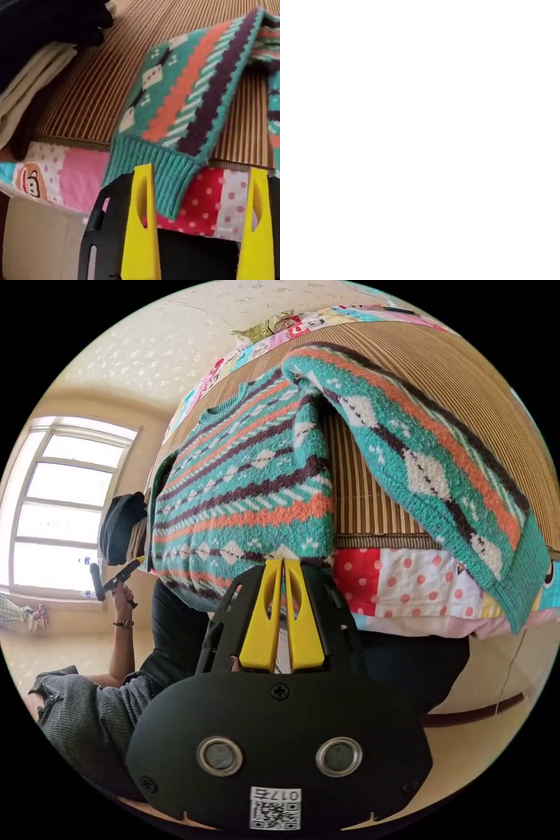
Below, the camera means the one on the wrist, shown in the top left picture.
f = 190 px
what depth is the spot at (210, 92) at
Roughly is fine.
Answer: Looks like 28 cm.
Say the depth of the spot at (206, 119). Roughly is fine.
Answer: The camera is 27 cm from the spot at (206, 119).
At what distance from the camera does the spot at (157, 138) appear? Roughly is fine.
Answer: Roughly 29 cm.
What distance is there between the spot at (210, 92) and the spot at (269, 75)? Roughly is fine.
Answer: They're about 15 cm apart.
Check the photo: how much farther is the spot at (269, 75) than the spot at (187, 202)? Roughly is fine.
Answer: 5 cm more distance.
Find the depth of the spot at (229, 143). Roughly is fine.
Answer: Depth: 26 cm.
